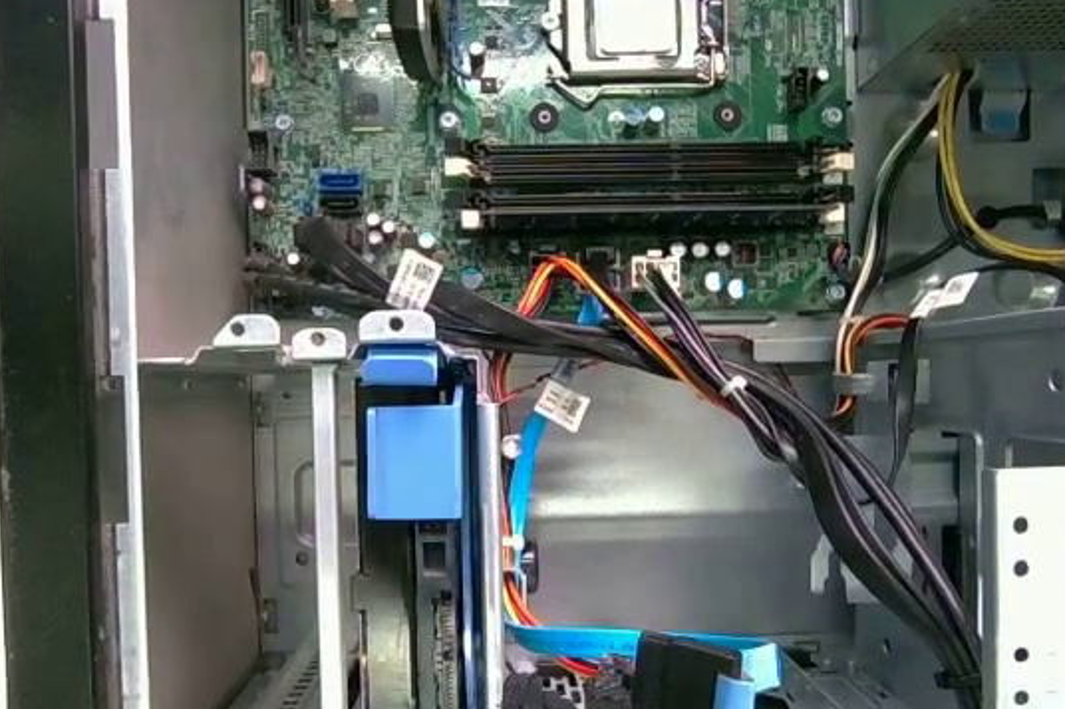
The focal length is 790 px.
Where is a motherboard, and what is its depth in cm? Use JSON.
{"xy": [499, 92], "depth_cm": 31.9}
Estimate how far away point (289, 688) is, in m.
0.276
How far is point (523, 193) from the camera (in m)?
0.314
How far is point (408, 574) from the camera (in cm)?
18.6
